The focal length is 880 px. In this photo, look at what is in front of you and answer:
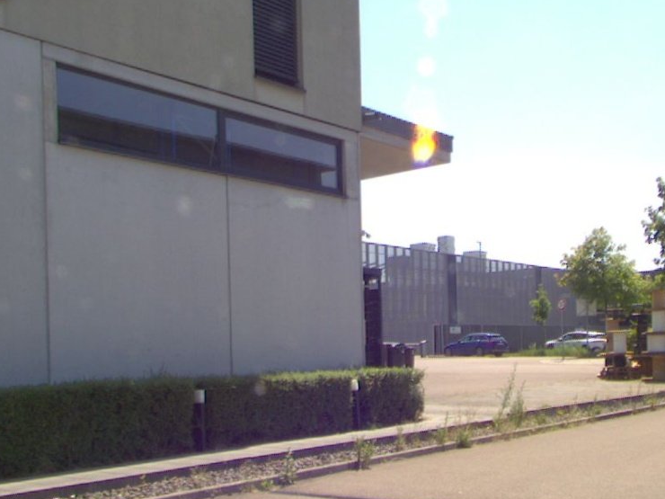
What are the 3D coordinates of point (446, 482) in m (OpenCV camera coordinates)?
(1.22, 2.40, 9.24)

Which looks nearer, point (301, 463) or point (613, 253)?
point (301, 463)

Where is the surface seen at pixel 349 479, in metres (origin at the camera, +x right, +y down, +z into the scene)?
(0.19, 2.48, 9.71)

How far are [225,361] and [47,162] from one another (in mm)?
3607

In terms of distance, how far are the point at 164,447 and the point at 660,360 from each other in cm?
1911

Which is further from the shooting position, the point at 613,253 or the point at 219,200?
the point at 613,253

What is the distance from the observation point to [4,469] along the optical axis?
892 centimetres

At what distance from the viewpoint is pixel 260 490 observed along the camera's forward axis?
921 centimetres

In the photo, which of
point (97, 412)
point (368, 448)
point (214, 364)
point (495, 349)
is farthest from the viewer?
point (495, 349)

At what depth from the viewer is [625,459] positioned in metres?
10.5

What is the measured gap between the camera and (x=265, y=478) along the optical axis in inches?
367

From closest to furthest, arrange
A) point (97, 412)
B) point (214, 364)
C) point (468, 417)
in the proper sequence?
point (97, 412), point (214, 364), point (468, 417)

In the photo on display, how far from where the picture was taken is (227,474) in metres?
9.46

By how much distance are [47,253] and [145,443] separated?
8.30 ft

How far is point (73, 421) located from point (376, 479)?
3319mm

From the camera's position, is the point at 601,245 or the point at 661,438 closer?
the point at 661,438

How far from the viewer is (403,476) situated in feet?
31.8

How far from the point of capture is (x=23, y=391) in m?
9.05

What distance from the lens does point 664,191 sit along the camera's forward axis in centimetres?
3796

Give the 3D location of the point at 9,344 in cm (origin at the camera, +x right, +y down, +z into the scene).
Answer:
(-371, 107, 1032)

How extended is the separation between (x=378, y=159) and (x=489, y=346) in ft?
125

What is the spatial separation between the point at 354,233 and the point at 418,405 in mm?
3065

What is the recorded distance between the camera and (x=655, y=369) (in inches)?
1011
